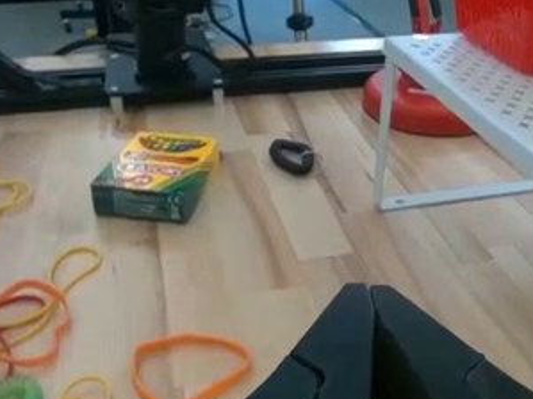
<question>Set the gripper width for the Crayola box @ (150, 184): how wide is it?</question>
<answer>0.081 m</answer>
